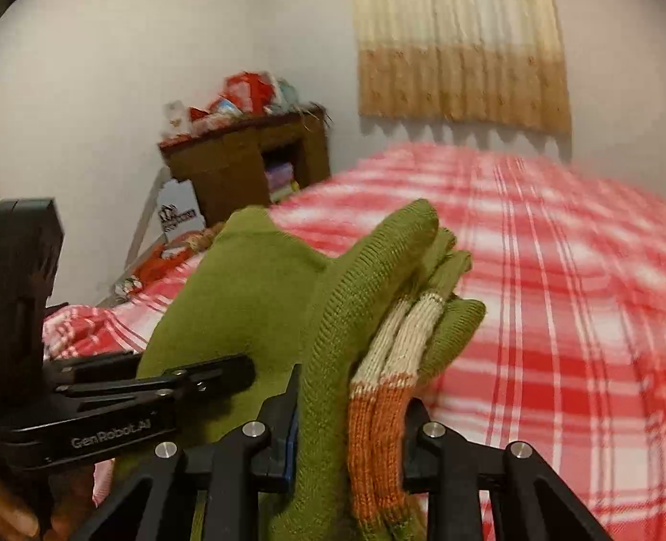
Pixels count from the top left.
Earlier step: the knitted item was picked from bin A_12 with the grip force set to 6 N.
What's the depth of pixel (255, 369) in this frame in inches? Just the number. 6
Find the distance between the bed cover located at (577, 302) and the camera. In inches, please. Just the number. 10
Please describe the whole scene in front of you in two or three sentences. Black grippers are holding a folded green knitted item with cream and orange bands in front of a bed with a red-and-white plaid cover. Behind the bed, a brown wooden piece of furniture with assorted items on top stands near a pale wall. A short cream and tan curtain hangs on the back wall.
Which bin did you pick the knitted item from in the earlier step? I picked the knitted item from bin A_12.
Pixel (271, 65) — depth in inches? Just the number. 83
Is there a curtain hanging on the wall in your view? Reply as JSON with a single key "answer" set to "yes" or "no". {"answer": "yes"}
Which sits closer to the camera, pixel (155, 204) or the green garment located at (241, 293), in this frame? green garment located at (241, 293)
